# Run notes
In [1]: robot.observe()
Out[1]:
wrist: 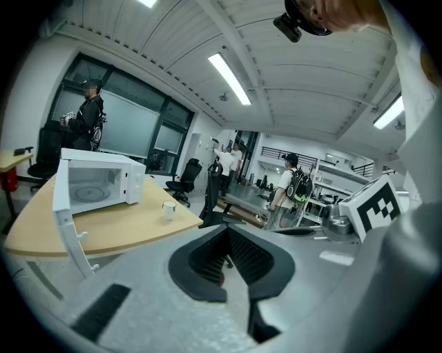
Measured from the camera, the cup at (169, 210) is 0.52 m away.
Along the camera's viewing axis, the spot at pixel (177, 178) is 2.68 m out.
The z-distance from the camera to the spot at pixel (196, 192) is 3.23 m.
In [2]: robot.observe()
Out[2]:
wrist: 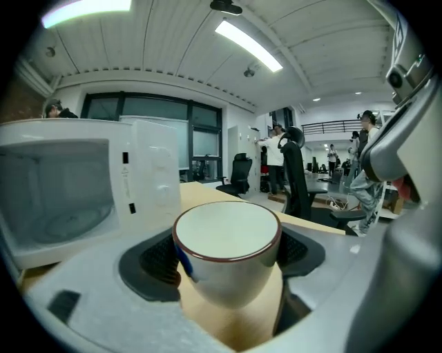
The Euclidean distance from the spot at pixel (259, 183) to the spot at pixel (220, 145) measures 1.67 m.
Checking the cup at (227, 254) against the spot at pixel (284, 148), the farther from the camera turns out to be the spot at pixel (284, 148).
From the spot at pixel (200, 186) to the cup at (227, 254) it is 0.72 m.
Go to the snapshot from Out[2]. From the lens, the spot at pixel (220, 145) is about 2.98 m away.
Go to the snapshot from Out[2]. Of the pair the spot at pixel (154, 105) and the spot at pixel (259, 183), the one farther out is the spot at pixel (259, 183).
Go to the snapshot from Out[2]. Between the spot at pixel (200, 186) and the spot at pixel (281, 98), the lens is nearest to the spot at pixel (200, 186).
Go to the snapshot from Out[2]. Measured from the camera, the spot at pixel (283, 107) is 2.43 m away.
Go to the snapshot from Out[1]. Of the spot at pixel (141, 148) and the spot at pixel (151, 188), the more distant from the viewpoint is the spot at pixel (141, 148).
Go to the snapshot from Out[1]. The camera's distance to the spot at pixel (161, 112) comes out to 2.33 m.
